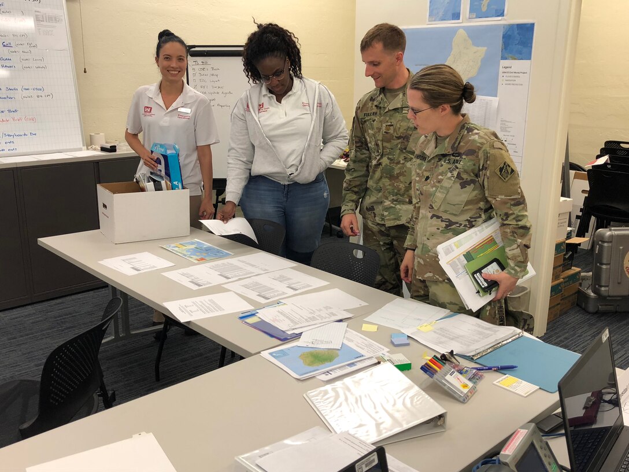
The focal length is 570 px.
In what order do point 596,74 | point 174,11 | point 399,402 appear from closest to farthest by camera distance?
point 399,402, point 174,11, point 596,74

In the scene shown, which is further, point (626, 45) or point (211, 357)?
point (626, 45)

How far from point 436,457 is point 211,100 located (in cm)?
409

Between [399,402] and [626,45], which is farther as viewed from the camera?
[626,45]

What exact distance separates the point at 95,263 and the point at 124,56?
2.68 metres

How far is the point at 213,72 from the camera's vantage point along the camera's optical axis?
481 centimetres

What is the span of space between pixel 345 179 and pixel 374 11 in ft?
5.18

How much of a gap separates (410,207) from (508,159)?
2.55 feet

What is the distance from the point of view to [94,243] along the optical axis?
9.14 feet

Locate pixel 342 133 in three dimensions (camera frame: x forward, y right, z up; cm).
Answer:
(302, 15, 54)

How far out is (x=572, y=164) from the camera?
5789mm

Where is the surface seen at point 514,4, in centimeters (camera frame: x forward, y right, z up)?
(303, 107, 123)

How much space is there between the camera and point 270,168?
2.84 meters

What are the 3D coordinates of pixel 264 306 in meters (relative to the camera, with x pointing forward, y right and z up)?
(2.07, -0.18, -0.26)

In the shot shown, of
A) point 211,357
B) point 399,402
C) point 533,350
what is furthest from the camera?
point 211,357

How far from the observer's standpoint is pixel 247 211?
3.03m

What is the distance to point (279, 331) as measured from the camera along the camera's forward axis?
1851 mm

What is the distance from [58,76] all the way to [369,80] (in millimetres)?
2216

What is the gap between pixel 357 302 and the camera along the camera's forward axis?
6.95 feet

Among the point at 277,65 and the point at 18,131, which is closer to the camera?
the point at 277,65

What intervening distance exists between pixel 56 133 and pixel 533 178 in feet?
10.7

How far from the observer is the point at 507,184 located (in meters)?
1.89

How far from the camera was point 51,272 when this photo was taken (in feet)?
13.0
